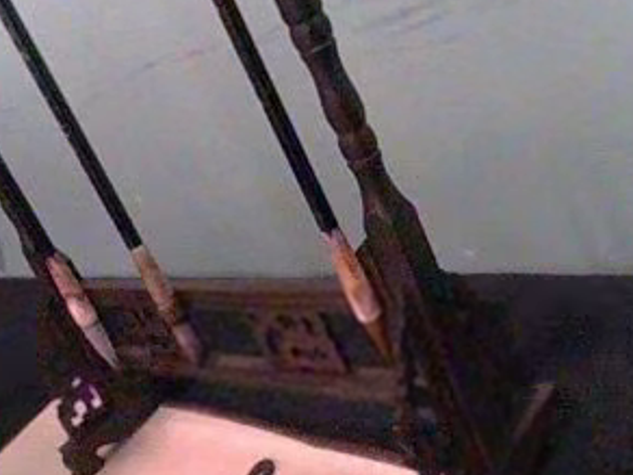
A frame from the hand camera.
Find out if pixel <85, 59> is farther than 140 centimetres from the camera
no
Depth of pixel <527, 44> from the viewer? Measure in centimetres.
42.5 centimetres
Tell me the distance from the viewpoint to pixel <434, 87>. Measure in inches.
18.4 inches
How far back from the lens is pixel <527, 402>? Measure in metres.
0.367 metres
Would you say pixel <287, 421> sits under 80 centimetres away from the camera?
yes
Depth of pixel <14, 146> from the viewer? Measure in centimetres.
77.8 centimetres
